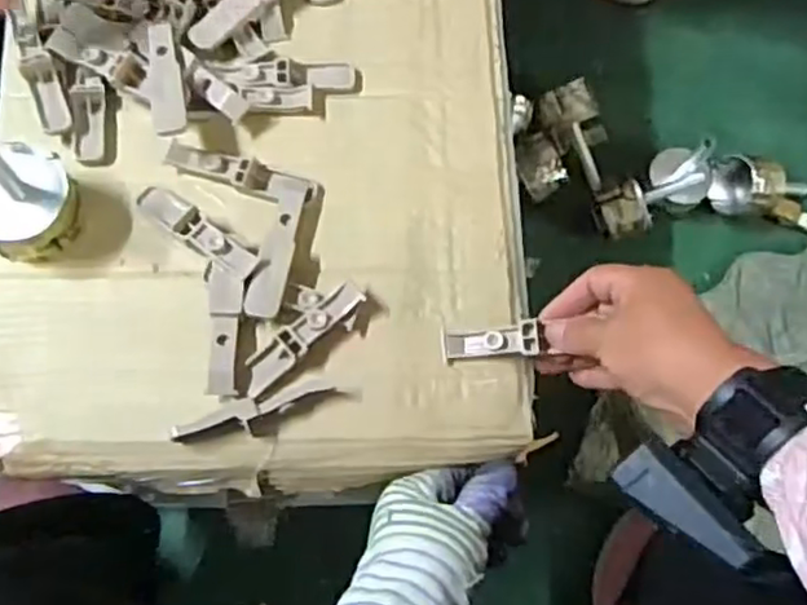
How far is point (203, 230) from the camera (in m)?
0.481
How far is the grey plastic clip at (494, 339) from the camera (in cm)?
47.4
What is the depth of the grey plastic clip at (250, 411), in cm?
45.5
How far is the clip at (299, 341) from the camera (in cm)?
47.6
